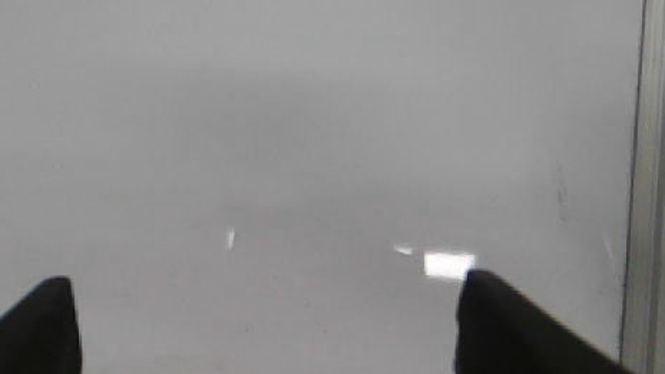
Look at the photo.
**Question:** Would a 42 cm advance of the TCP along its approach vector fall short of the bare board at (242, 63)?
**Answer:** no

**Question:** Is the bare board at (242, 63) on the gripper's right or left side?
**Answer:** left

